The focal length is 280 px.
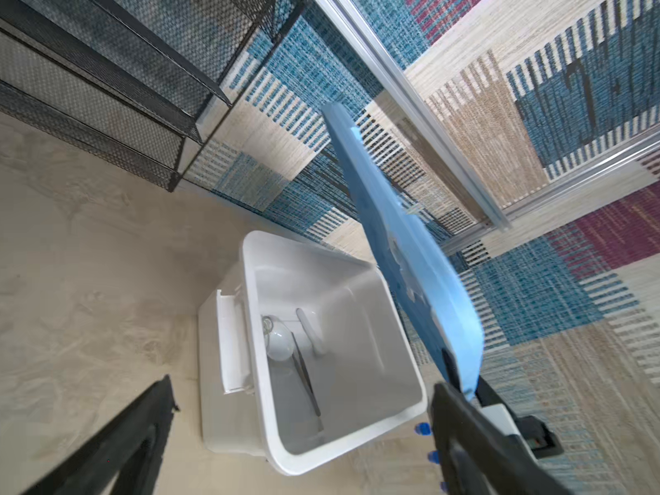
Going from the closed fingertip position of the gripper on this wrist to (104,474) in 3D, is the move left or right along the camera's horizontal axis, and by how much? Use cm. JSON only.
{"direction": "left", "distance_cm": 3.8}

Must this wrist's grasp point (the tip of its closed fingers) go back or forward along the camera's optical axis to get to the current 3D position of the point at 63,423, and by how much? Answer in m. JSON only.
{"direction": "forward", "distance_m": 0.158}

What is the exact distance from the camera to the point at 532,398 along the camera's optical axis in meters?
0.717

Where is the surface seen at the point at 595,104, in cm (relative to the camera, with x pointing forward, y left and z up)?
(59.6, -51.8, 26.3)

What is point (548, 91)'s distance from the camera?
54.7 cm

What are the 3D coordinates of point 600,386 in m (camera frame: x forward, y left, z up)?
(0.654, -0.562, -0.270)

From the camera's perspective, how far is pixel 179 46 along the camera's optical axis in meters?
0.367

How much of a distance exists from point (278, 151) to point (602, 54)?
57.4 cm

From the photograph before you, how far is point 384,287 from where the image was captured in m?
0.522

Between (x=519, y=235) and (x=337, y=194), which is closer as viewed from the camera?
(x=337, y=194)

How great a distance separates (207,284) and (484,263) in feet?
2.531

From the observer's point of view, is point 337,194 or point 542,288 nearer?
point 337,194

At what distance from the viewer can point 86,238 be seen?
34.1 cm

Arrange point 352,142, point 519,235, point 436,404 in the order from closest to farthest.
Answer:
point 436,404
point 352,142
point 519,235

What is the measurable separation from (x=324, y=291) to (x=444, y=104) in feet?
1.332

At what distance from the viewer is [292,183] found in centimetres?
61.8

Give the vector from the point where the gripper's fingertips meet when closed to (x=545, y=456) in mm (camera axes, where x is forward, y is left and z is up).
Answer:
(171, -195, -120)

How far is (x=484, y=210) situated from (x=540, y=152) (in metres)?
0.160

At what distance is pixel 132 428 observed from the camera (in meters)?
0.067

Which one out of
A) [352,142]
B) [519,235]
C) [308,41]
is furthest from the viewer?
[519,235]

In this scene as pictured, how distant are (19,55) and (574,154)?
105.0 cm

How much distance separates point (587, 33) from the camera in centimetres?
47.1

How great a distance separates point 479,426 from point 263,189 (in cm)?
58.6

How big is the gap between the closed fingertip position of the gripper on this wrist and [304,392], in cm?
44.9

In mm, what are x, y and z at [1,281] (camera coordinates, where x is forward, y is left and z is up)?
(260, 351, -35)

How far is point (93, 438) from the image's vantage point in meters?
0.059

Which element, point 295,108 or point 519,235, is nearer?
point 295,108
